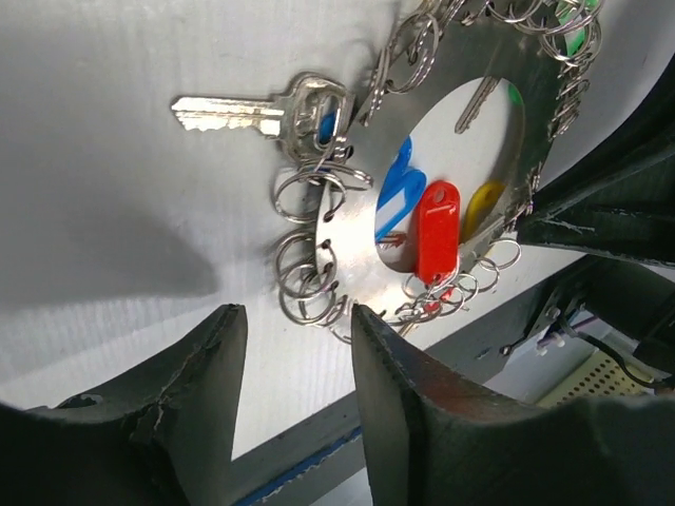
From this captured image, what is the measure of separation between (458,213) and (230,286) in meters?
0.108

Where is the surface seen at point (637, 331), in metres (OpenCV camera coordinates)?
(0.264, 0.070, 0.421)

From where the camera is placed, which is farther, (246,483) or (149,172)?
(246,483)

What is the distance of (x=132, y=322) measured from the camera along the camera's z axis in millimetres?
133

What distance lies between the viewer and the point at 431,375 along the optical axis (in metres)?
0.088

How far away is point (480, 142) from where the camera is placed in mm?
206

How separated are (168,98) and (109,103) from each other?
0.045 ft

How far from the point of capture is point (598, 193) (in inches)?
9.14

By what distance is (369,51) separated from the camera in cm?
13.9

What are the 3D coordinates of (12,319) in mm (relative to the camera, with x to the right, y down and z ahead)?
(-81, 17, 107)

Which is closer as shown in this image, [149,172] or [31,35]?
[31,35]

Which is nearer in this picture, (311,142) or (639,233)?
(311,142)

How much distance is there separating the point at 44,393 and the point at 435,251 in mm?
162

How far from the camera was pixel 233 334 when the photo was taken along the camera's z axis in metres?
0.118

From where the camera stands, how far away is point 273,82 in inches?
4.83

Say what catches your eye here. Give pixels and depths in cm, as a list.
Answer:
- silver key (228,109): 11.8 cm

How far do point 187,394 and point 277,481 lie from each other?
0.230m

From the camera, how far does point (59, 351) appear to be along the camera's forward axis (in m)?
0.122
